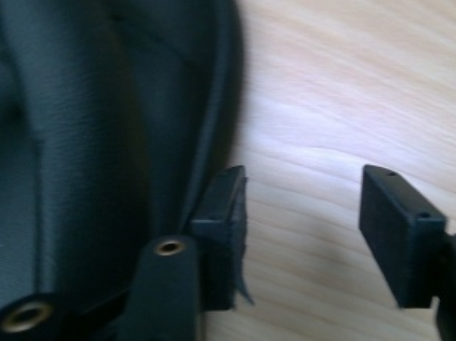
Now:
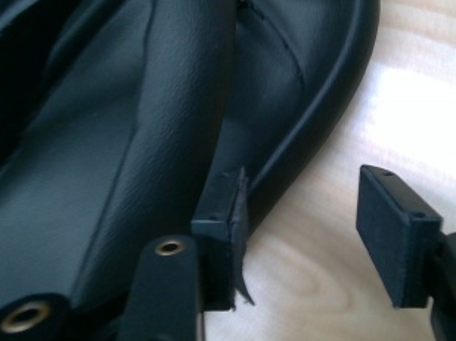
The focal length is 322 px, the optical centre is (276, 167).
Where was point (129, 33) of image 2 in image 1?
out of view
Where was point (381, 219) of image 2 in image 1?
on the gripper
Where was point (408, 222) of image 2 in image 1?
on the gripper
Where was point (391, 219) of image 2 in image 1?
on the gripper
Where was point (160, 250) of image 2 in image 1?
on the gripper
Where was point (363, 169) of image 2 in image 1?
on the gripper
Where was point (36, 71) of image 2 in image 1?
out of view
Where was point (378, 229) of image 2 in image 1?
on the gripper
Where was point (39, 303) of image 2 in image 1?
on the gripper
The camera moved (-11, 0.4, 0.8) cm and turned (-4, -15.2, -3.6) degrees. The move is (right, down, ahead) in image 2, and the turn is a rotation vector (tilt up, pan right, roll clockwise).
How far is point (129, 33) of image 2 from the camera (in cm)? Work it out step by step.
In image 1: out of view, so can't triangulate
Depth by eye ≈ 16.6 cm
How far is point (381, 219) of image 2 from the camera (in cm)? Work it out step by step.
In image 1: it moves with the camera, so can't triangulate
Depth by eye ≈ 8.2 cm
